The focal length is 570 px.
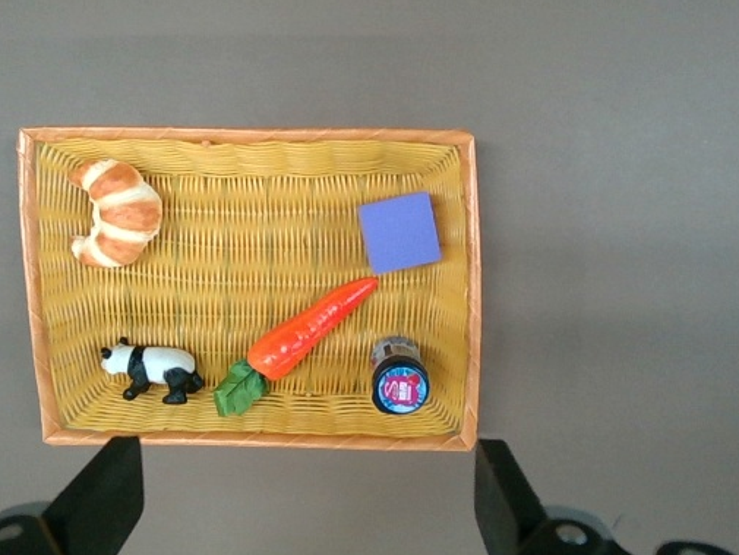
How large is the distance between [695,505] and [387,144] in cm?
49.1

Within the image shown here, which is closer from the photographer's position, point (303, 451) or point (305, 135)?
point (305, 135)

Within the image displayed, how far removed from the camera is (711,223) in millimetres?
565

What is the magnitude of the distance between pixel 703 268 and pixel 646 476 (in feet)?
0.722

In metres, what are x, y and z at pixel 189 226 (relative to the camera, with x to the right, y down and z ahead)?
(-0.175, -0.050, 0.540)

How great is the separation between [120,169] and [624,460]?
57.0 centimetres

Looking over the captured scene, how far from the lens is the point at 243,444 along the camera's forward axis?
50.6 centimetres

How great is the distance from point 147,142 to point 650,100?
0.470m

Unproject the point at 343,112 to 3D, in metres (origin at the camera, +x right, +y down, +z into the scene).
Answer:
(-0.025, -0.158, 0.535)

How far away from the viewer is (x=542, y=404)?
584 mm

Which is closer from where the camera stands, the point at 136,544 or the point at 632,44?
the point at 632,44

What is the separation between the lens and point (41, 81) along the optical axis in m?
0.519

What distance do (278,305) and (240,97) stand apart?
0.203m

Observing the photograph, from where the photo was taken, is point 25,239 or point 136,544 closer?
point 25,239

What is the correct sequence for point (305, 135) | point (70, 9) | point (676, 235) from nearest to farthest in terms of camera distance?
point (305, 135) → point (70, 9) → point (676, 235)

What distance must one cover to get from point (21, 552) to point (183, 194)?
472 mm

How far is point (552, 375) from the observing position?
58.1 cm

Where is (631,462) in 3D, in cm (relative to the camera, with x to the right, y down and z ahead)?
(26.8, 18.9, 59.7)

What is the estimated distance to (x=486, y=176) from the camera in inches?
21.64

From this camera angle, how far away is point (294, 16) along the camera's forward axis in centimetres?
52.1

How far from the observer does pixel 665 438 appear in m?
0.594

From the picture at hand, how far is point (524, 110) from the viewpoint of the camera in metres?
0.543

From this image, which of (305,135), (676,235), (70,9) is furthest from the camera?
(676,235)
